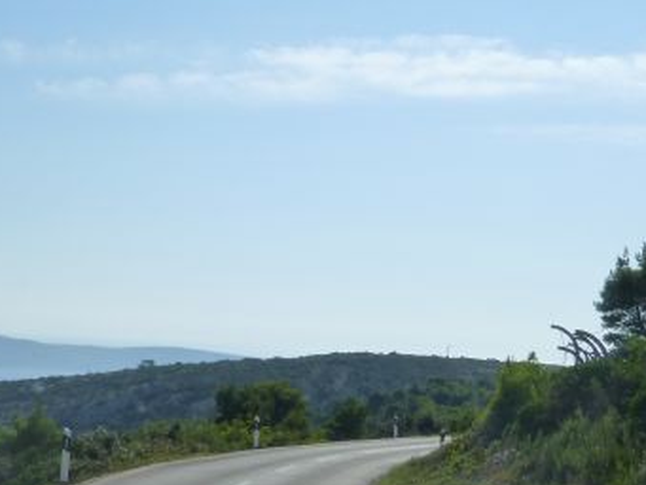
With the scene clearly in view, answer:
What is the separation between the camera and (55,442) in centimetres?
3313

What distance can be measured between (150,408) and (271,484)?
39231 millimetres

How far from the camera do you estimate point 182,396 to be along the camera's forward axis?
2531 inches

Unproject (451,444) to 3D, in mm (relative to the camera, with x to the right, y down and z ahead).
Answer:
(3174, 4999, 28054)

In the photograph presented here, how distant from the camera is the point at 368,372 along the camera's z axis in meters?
79.6

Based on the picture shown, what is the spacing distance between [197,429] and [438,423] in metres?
19.4

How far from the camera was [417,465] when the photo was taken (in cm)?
2697

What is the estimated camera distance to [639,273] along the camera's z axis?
2676 centimetres

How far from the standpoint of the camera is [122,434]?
32.6m

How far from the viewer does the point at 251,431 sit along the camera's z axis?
4214 cm

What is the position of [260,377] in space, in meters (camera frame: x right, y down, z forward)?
(-3.91, 8.45, 70.24)

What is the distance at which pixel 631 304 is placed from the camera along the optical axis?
27257 millimetres

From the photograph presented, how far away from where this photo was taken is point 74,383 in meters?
67.9

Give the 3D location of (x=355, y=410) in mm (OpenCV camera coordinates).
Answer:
(1369, 7219, 48602)
